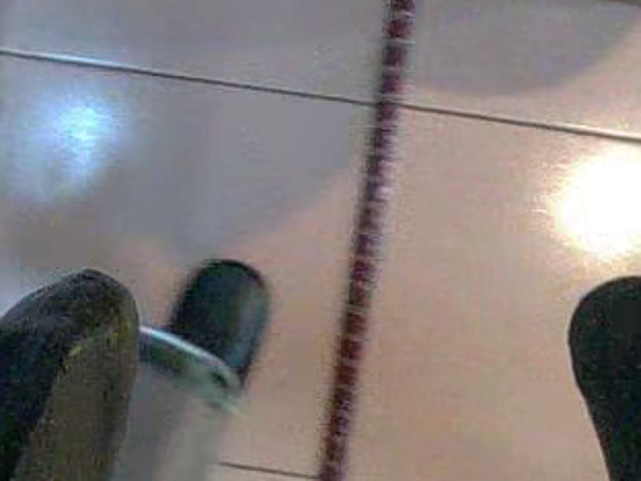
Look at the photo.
Prompt: What depth would a depth sensor at the camera report for pixel [114, 7] (cm)? No need to be exact.
Response: approx. 63 cm

Prompt: What depth would a depth sensor at the camera report for pixel [253, 116] (cm)? No need to be exact.
Response: approx. 64 cm

Prompt: What depth would a depth sensor at the camera report for pixel [17, 274] (cm)? No need to be exact.
Response: approx. 64 cm

Prompt: What depth would a depth sensor at the camera report for pixel [370, 473] (cm)? No need to be exact.
Response: approx. 66 cm

Prompt: What depth would a depth sensor at the camera report for pixel [81, 354] (cm)? No need to be exact.
Response: approx. 8 cm

